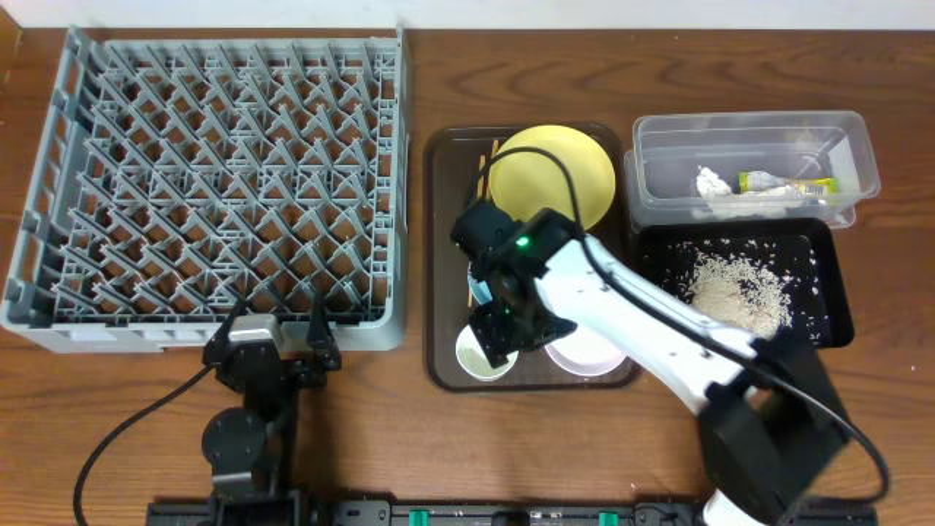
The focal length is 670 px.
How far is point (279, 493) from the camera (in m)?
0.631
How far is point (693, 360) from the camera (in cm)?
46.5
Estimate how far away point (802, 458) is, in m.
0.463
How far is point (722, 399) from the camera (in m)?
0.438
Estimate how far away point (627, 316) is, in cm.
50.7
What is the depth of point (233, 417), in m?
0.600
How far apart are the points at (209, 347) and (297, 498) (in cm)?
18.4
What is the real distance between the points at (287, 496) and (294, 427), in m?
0.071
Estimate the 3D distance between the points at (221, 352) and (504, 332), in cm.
30.2
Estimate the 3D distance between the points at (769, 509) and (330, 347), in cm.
43.9
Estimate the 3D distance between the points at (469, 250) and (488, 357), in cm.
13.8
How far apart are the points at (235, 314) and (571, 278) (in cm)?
39.3
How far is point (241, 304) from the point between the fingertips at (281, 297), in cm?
4.4
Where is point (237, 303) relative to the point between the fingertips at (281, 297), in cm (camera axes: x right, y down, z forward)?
-4.5, 0.6, -1.4
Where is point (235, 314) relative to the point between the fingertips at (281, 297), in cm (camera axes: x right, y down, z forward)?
-4.3, 1.8, -2.4
